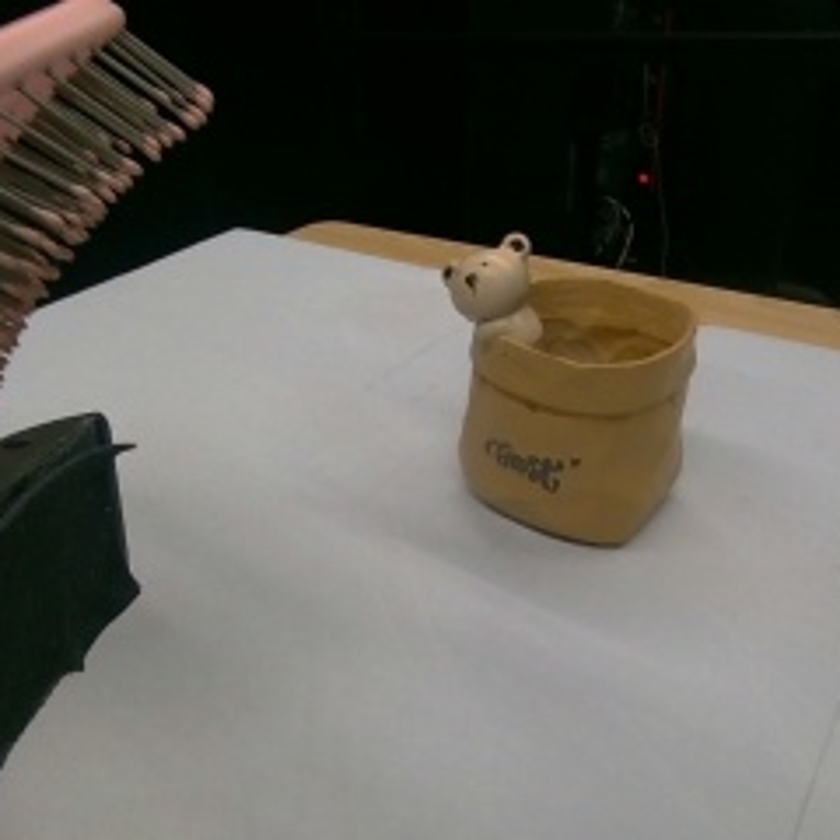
To grasp the small tan pot, the gripper must open about 7.5 centimeters.
